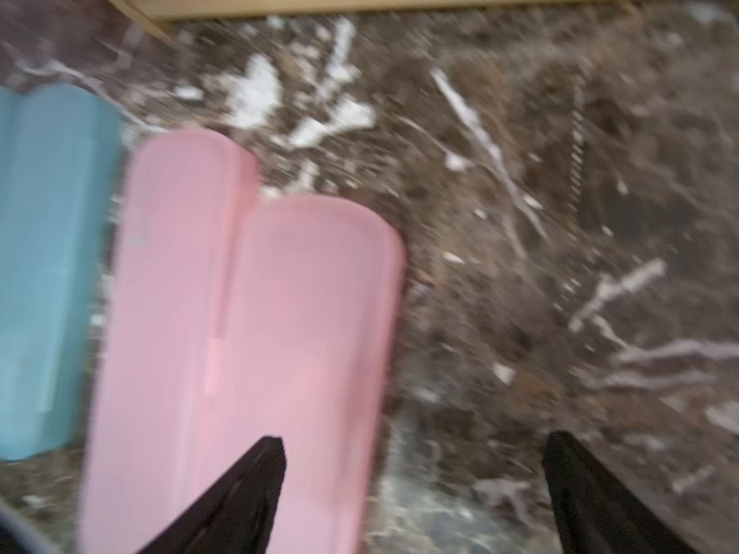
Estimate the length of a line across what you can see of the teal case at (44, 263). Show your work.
Physical span ≈ 21.6 cm
Opposite edges: (44, 86), (44, 450)
Span in the image = 450 - 86 = 364 px
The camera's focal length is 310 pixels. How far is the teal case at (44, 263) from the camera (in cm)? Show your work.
Distance from the camera = focal length × physical span / span in the image = 310 × 21.6 / 364 = 18.4 cm
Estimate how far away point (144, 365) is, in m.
0.155
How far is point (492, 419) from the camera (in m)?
0.124
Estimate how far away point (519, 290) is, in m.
0.124
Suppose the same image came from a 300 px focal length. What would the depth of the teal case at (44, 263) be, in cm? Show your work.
Distance from the camera = focal length × physical span / span in the image = 300 × 21.6 / 364 = 17.8 cm
